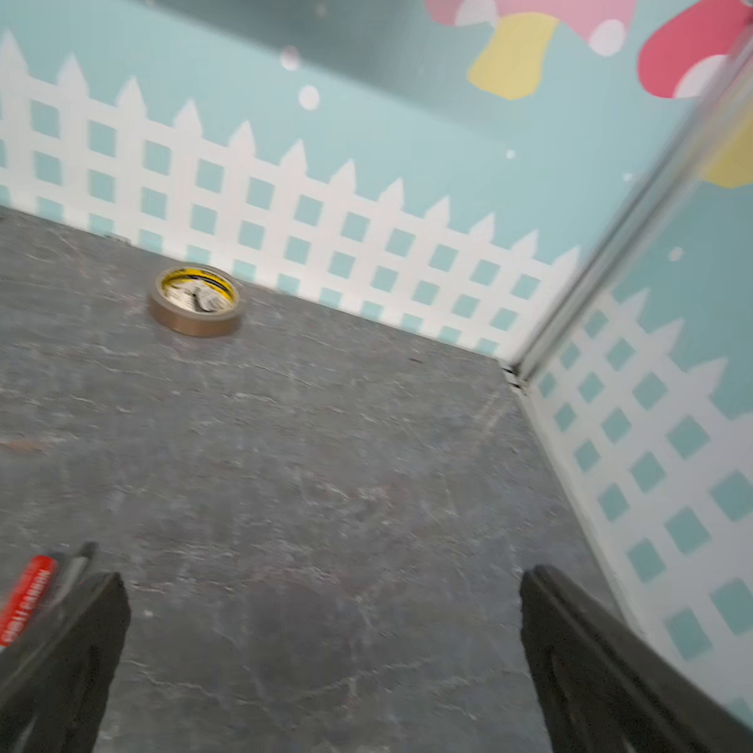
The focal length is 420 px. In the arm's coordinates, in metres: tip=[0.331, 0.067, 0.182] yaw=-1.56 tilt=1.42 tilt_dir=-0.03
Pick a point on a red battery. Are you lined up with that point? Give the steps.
Red battery: pixel (39, 571)
Where the gripper would land if lowered straight down: below the picture
Error right in the picture ~ -0.111 m
Error up in the picture ~ 0.073 m
Picture right, in the arm's axes = (cos(yaw), sin(yaw)) = (cos(-1.56), sin(-1.56)) = (0.011, -1.000)
Picture up, in the arm's axes = (-sin(yaw), cos(yaw)) = (1.000, 0.011)
Move = error right * picture right + error up * picture up = -0.111 * (0.011, -1.000) + 0.073 * (1.000, 0.011) = (0.072, 0.112) m
Target = tip + move = (0.331, 0.067) + (0.072, 0.112) = (0.403, 0.179) m
Distance to move = sqrt(0.072**2 + 0.112**2) = 0.133 m
Lined up (within 0.02 m)? 0.133 >= 0.02, so no
